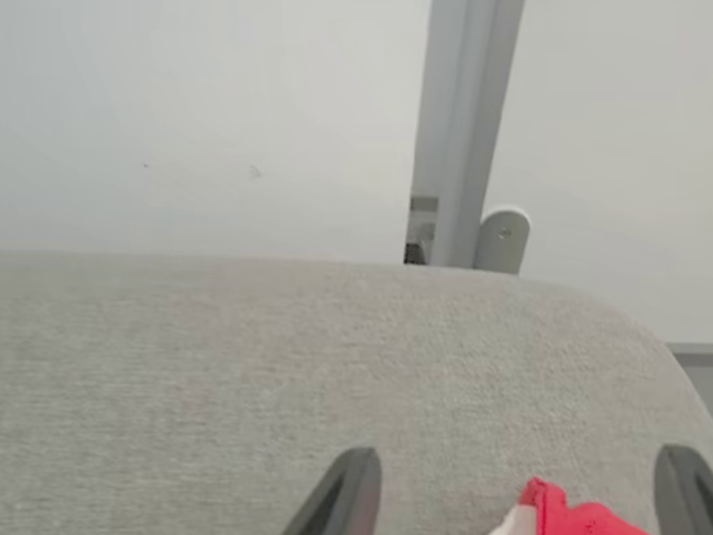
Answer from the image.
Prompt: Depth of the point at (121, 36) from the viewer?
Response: 0.420 m

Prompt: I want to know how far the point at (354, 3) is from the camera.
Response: 0.417 m

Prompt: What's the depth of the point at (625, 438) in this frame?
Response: 0.297 m

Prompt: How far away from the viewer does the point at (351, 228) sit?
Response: 0.518 m

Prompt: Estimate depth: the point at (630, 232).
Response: 0.640 m

